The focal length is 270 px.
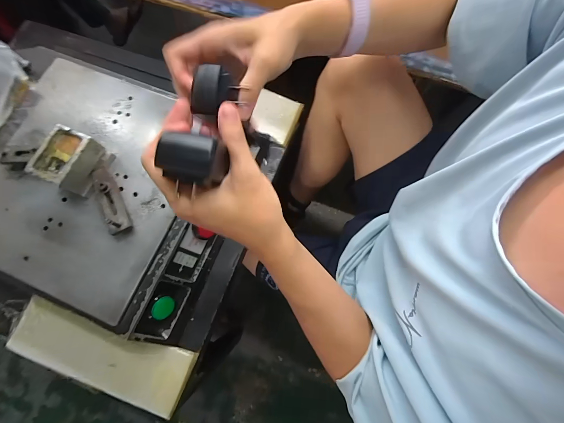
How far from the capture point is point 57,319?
1.442 ft

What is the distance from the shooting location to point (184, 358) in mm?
425

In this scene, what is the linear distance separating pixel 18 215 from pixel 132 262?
0.199 meters

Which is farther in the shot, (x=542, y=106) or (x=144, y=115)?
(x=144, y=115)

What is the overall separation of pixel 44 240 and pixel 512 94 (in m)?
0.596

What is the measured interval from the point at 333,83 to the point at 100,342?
57.0cm

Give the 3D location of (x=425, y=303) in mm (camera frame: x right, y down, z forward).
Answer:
(128, 82, 239)

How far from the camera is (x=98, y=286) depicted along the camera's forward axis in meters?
0.376

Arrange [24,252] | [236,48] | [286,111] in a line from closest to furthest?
[236,48] < [24,252] < [286,111]

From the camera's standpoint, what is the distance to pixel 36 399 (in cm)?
95.7

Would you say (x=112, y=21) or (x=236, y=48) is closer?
(x=236, y=48)

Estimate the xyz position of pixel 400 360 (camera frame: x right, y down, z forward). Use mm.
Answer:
(107, 134, 241)

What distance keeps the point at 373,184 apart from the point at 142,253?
0.406 meters

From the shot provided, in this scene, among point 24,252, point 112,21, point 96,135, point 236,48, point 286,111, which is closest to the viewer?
point 236,48

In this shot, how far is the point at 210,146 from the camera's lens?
19.3 centimetres

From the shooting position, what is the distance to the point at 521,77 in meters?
0.230

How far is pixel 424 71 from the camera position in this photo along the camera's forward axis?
0.468 metres

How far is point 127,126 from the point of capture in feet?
1.482

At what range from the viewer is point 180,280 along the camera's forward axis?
1.380 ft

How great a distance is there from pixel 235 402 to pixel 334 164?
928 millimetres

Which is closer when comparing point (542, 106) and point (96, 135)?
point (542, 106)

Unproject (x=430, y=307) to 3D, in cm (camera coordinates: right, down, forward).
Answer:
(12.6, 8.1, 22.8)

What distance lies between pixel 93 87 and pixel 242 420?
109.5 cm
